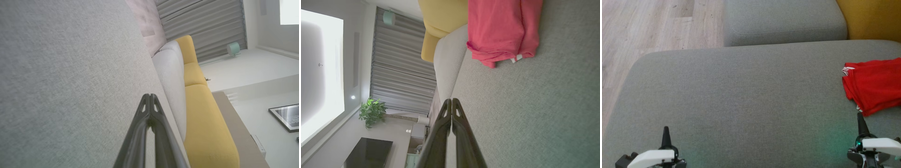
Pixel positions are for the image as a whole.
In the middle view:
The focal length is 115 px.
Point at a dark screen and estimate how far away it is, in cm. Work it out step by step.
Position in the image: (368, 152)
Opposite edges: (351, 152), (387, 157)
Size in pixels = √((387 − 351)² + (157 − 152)²) = 36 px
Actual size ≈ 72.9 cm
Depth = focal length × actual size ÷ size in pixels = 115 × 72.9 ÷ 36 = 232.9 cm
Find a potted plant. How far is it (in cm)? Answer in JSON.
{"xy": [372, 112], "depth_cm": 305.7}
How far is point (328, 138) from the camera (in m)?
2.375
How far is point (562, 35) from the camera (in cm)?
11.2
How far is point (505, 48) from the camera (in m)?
0.150
